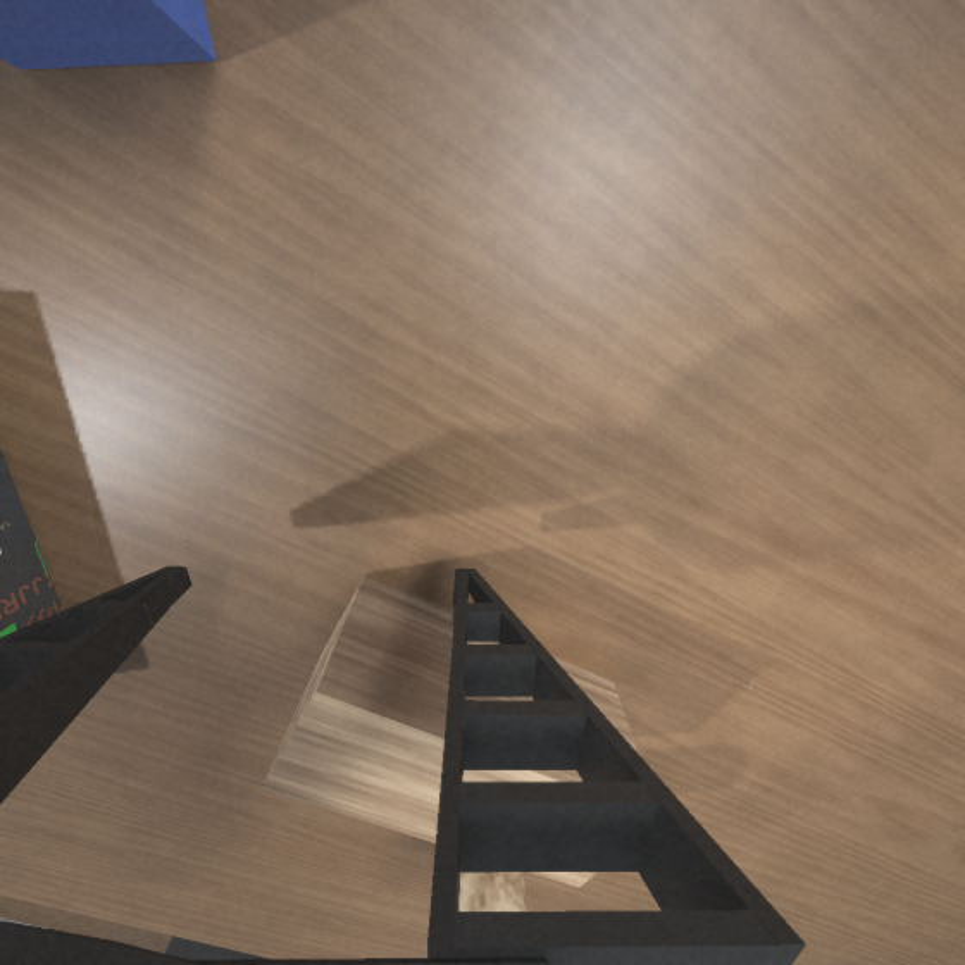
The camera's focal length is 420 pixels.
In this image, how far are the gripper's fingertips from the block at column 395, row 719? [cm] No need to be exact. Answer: About 4 centimeters straight-line.
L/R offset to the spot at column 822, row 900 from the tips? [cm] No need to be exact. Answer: 21 centimeters to the right, more or less.
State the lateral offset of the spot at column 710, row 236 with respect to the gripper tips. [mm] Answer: Should be 93 millimeters to the right.
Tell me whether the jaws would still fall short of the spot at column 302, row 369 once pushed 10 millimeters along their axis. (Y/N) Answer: Y
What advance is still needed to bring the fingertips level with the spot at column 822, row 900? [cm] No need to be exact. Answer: About 2 centimeters, forward only.
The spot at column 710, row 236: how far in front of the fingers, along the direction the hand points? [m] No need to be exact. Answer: 0.02 meters.
